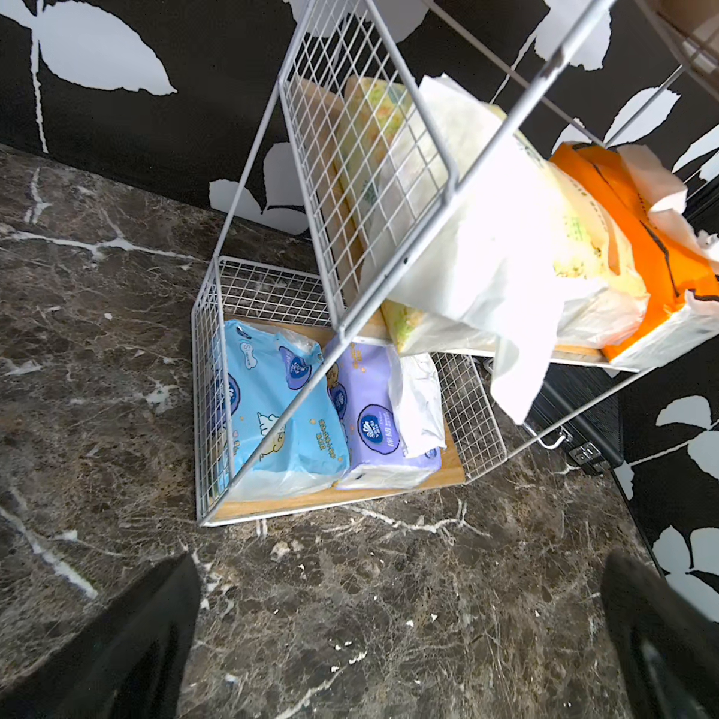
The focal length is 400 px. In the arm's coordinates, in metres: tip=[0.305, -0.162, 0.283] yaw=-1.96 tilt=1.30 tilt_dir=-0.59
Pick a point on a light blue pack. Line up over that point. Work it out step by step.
Light blue pack: pixel (272, 358)
Going straight down, the gripper lands at: (166, 694)
Error right in the picture: about -0.009 m (measured in the arm's xy plane; from this camera angle, the point appears right of the landing spot)
Error up in the picture: about 0.208 m
Picture right, in the arm's axes = (cos(yaw), sin(yaw)) = (cos(-1.96), sin(-1.96)) = (-0.379, -0.925)
Picture up, in the arm's axes = (-sin(yaw), cos(yaw)) = (0.925, -0.379)
Move = error right * picture right + error up * picture up = -0.009 * (-0.379, -0.925) + 0.208 * (0.925, -0.379) = (0.196, -0.071) m
New position = tip + move = (0.305, -0.162) + (0.196, -0.071) = (0.501, -0.233) m
Distance to move = sqrt(0.196^2 + (-0.071)^2) = 0.208 m
Lined up already (within 0.02 m)? 0.208 >= 0.02, so no
